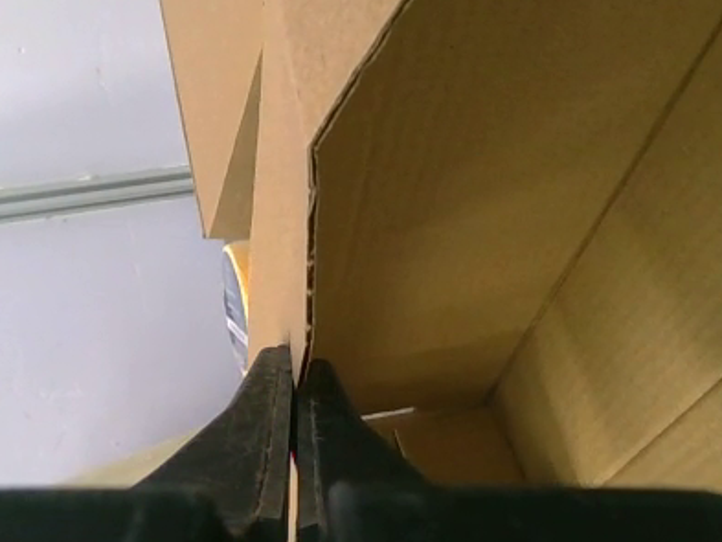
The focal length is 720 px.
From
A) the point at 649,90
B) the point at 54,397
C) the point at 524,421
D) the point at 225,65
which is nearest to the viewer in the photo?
the point at 649,90

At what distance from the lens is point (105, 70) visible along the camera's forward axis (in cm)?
66.9

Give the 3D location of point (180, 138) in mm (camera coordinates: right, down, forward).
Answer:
(-206, -151, 811)

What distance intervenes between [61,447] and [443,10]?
749 millimetres

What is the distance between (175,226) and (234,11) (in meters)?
0.619

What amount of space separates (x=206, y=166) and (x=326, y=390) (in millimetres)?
307

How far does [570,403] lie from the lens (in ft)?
0.721

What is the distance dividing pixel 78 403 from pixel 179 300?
0.162m

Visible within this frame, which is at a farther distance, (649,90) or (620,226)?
(620,226)

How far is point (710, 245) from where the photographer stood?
0.512ft

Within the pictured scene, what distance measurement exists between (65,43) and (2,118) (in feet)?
0.416

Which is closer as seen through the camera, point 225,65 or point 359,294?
point 359,294

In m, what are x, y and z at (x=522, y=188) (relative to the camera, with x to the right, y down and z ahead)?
(0.036, -0.018, 0.165)

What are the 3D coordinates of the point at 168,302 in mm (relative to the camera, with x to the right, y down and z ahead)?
(-227, 37, 831)

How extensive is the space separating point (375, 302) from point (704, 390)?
0.252ft

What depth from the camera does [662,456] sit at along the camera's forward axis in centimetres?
18.3

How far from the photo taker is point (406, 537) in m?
0.033

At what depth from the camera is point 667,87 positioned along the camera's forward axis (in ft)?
0.496

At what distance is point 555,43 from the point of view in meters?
0.132

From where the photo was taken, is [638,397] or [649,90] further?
[638,397]

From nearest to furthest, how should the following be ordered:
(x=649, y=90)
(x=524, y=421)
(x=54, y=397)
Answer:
(x=649, y=90)
(x=524, y=421)
(x=54, y=397)

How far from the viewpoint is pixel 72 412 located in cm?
76.1

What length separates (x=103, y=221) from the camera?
0.846m
